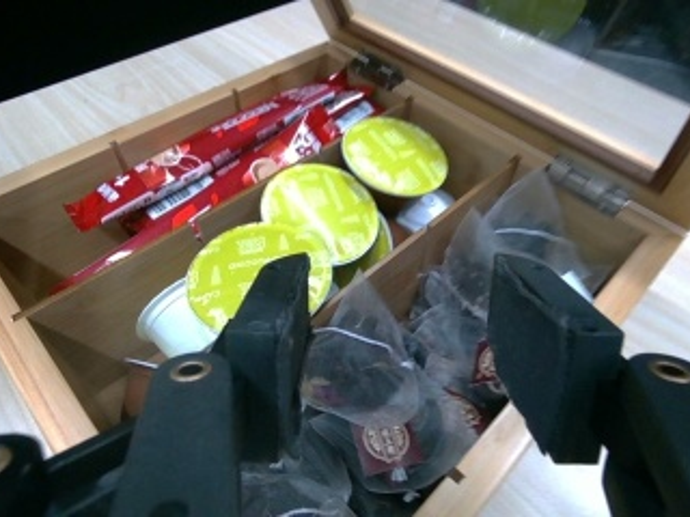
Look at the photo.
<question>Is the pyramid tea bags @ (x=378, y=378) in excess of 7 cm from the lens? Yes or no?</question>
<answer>Yes.</answer>
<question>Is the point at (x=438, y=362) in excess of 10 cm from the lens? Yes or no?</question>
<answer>Yes.</answer>
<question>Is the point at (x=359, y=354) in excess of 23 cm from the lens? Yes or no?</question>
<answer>No.</answer>
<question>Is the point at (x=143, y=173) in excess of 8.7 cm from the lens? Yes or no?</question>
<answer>Yes.</answer>
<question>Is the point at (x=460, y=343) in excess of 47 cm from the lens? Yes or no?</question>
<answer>No.</answer>
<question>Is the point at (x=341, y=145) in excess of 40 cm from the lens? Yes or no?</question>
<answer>No.</answer>
